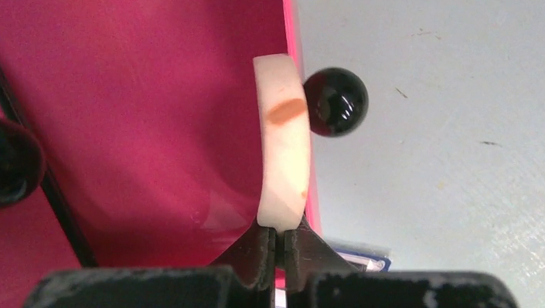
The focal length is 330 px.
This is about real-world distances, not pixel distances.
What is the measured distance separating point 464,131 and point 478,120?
0.011 m

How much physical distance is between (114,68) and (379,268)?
0.766 ft

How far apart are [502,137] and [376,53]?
0.104 metres

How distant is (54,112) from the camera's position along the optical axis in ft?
0.602

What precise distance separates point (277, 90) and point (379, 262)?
210 mm

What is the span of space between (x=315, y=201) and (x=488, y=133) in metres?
0.130

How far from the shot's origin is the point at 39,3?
0.168 m

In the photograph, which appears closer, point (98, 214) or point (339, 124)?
point (339, 124)

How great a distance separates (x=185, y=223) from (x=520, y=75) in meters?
0.233

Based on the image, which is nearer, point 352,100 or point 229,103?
point 352,100

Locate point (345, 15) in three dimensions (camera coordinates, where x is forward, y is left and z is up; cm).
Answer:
(21.5, -4.8, 8.9)

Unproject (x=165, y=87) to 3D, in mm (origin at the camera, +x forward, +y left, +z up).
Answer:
(187, 59, 36)

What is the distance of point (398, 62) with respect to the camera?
218 mm

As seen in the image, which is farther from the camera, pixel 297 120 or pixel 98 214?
pixel 98 214

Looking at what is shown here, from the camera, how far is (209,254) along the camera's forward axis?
204 millimetres

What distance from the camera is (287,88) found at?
102 mm

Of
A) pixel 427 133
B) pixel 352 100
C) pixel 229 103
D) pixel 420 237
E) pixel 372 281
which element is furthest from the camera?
pixel 420 237

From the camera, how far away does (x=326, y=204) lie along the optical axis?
0.256m

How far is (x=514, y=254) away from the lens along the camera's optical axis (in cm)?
24.2

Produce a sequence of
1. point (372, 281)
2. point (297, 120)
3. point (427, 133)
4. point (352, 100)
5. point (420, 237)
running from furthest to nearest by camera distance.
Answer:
1. point (420, 237)
2. point (427, 133)
3. point (352, 100)
4. point (297, 120)
5. point (372, 281)

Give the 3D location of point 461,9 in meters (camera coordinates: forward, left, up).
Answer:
(0.203, -0.117, 0.089)

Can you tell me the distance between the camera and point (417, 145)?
0.231 m

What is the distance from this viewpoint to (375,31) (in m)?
0.215
